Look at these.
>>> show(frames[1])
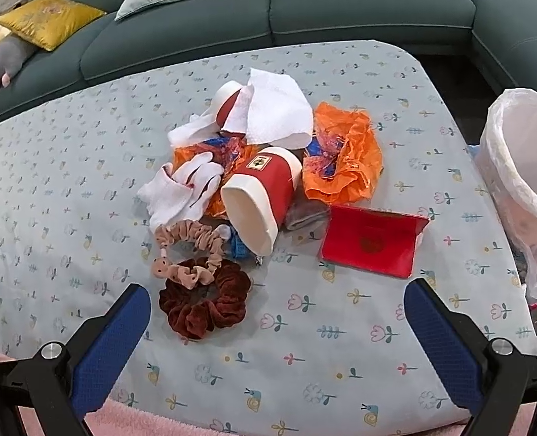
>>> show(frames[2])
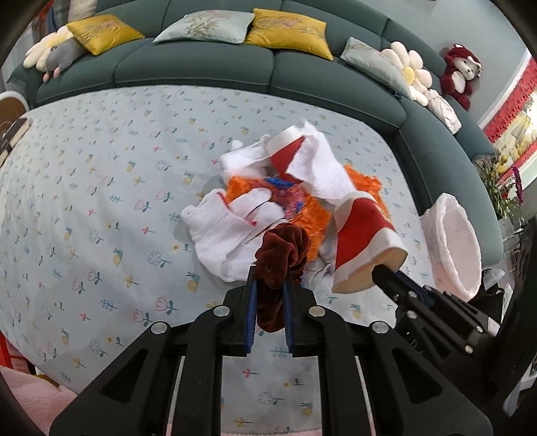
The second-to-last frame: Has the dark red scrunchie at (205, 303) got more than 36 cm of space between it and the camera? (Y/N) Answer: N
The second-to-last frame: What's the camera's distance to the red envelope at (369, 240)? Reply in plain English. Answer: The red envelope at (369, 240) appears at a camera distance of 29.2 cm.
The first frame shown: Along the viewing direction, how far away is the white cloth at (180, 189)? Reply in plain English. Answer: The camera's distance to the white cloth at (180, 189) comes out to 32.7 cm.
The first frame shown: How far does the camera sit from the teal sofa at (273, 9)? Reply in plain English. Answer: Along the camera's viewing axis, the teal sofa at (273, 9) is 79.3 cm out.
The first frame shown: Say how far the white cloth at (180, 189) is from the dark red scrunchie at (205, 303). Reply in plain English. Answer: Straight-line distance, the white cloth at (180, 189) to the dark red scrunchie at (205, 303): 12.8 cm.
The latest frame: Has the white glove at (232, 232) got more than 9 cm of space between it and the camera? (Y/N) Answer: Y
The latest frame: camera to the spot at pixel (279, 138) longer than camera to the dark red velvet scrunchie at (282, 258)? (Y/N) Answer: Y
